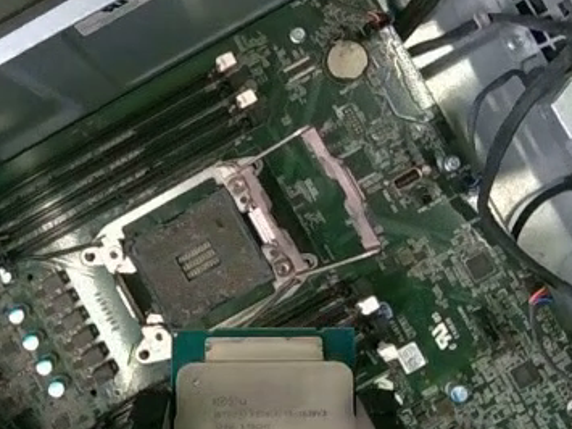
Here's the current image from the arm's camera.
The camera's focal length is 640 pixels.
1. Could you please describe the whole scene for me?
The inside of a computer is seen from above, with a green motherboard holding an open processor socket and memory slots. A processor with a metal top is held at the bottom edge of the view, near the socket. Black cables run along the right side, and a round silver battery sits near the top.
2. Estimate how far from the lens the point at [198, 354] is. Report lengths in meters. Round it.
0.16 m
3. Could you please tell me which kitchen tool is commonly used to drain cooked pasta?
A colander.
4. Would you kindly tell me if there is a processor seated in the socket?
No, the socket is empty.
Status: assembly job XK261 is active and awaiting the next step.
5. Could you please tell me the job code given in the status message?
XK261
6. Estimate the distance between the camera and the point near [347, 194]. Report lengths in meters. Round it.
0.32 m
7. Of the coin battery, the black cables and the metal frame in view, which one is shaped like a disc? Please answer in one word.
Battery
